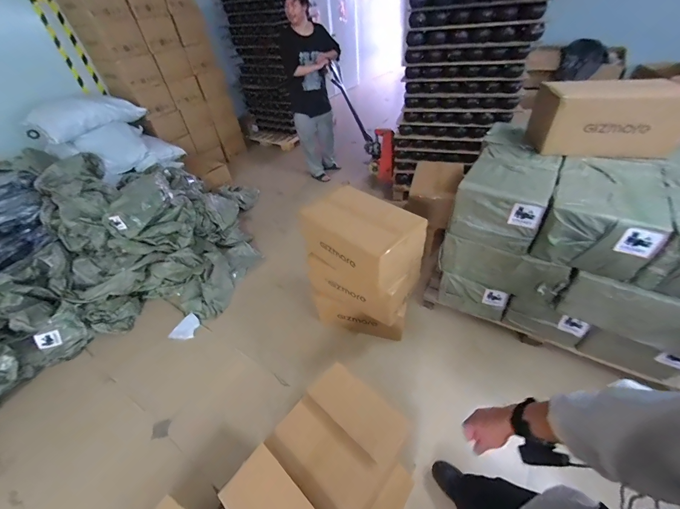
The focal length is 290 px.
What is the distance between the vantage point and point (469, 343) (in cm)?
178.1

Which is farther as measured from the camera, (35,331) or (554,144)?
(35,331)

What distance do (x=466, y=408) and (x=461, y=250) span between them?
927 millimetres

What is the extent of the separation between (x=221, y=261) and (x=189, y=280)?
285mm

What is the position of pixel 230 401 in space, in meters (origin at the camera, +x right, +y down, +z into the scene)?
(-0.635, 0.855, 1.672)

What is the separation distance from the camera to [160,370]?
1.87m

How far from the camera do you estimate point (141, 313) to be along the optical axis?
2069mm

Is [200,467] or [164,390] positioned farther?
[164,390]

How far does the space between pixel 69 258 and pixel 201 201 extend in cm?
99.8

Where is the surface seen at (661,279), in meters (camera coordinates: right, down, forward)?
(1.177, 0.090, 1.055)

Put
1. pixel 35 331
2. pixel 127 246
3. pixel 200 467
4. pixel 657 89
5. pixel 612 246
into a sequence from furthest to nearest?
pixel 127 246 > pixel 35 331 > pixel 200 467 > pixel 657 89 > pixel 612 246

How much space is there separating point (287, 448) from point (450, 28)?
274.3cm

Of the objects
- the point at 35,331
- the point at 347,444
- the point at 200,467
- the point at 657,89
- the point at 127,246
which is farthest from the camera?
the point at 127,246

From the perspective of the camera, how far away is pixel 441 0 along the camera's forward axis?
79.21 inches

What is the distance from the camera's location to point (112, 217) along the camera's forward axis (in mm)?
2050

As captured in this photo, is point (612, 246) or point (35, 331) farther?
point (35, 331)

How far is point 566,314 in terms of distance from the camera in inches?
52.48

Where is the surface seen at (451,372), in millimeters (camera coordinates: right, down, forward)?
(671, 714, 1738)

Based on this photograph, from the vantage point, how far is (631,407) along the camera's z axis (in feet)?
1.05

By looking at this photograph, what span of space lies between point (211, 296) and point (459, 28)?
8.695 feet

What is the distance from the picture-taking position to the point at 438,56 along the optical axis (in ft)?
7.39

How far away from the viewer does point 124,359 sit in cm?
183.7

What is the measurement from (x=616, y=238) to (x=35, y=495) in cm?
245.6
